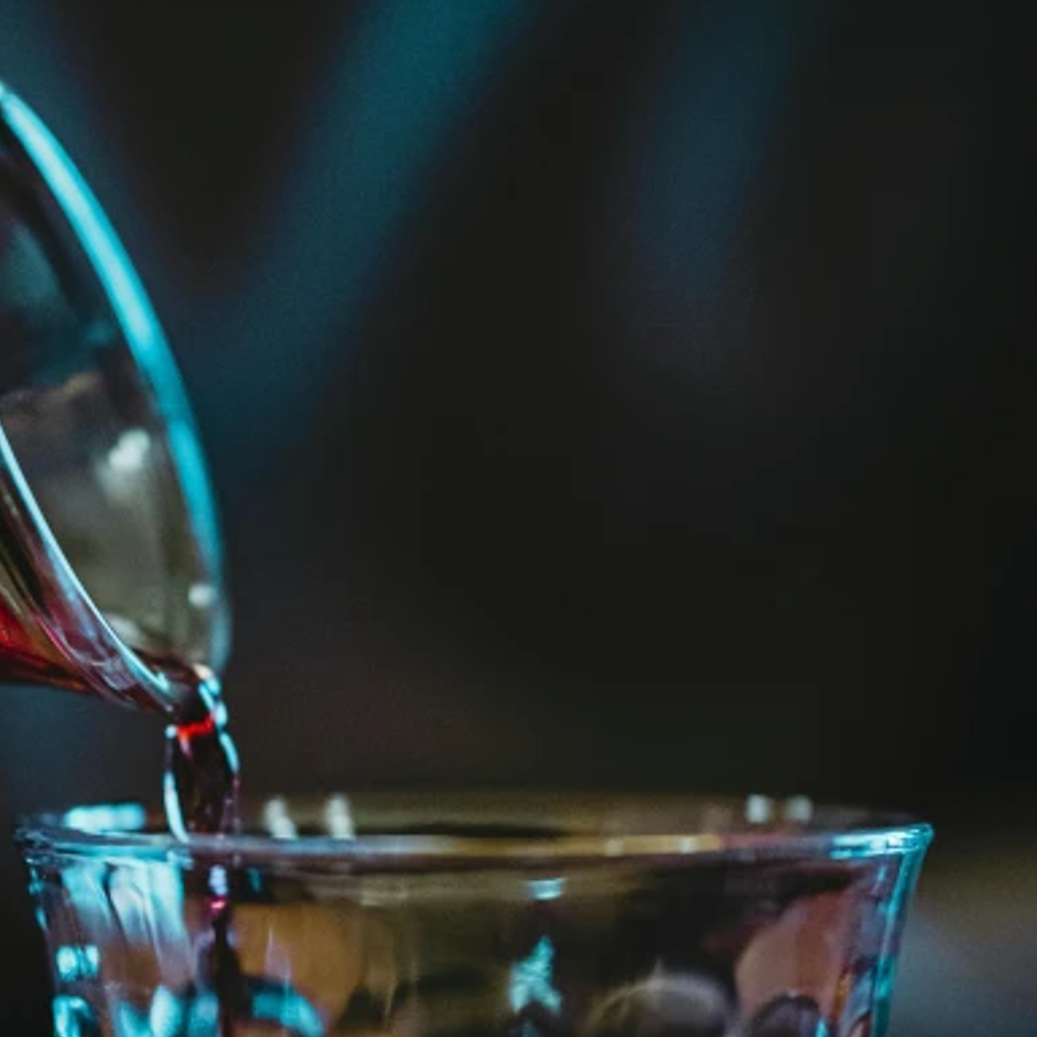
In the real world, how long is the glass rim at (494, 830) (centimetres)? 9
